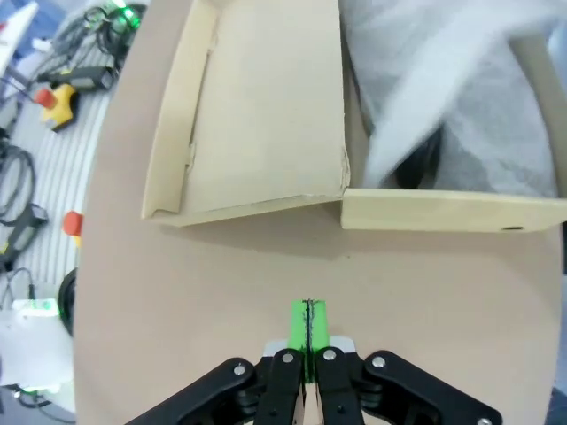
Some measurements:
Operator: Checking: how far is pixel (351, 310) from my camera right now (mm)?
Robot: Approx. 294 mm.
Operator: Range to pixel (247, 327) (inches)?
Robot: Approx. 12.1 in.
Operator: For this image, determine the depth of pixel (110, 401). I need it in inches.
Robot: Approx. 12.4 in.
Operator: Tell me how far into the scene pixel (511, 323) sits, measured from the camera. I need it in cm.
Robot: Approx. 26.0 cm.
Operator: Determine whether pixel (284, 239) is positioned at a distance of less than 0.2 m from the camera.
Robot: No.
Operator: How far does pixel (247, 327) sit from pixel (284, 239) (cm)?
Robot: Approx. 9.6 cm.
